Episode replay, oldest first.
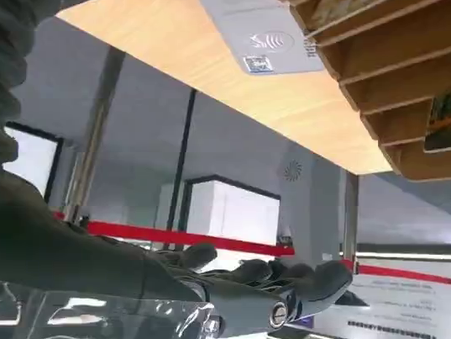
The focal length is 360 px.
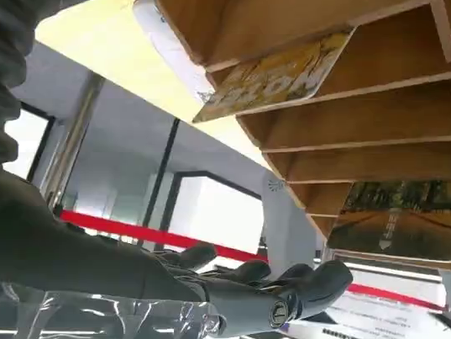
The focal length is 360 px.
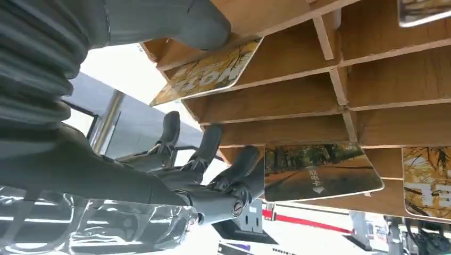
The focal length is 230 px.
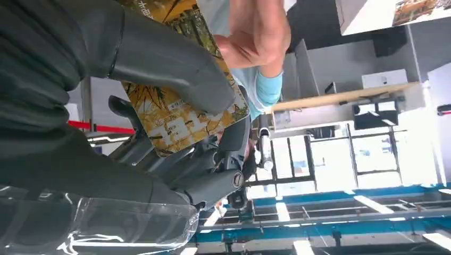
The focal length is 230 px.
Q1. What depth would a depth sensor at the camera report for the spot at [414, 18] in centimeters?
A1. 39.6 cm

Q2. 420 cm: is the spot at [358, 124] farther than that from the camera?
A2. nope

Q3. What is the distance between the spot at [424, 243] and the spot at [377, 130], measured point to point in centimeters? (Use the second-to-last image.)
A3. 209.4 cm

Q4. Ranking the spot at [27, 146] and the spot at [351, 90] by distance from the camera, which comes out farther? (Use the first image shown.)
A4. the spot at [27, 146]

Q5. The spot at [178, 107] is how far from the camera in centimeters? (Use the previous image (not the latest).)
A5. 41.4 cm

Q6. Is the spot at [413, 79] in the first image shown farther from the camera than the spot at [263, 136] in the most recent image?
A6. nope

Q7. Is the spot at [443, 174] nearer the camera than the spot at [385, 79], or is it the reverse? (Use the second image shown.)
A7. the spot at [385, 79]

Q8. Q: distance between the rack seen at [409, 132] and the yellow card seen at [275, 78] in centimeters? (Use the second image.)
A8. 5.9 cm

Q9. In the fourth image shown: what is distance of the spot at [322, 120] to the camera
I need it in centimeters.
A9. 270.8 cm

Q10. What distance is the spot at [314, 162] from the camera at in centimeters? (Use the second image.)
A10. 19.7 cm

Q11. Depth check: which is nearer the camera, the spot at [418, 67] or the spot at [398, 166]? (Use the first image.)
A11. the spot at [418, 67]

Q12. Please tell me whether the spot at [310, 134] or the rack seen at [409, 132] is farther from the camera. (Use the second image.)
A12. the spot at [310, 134]

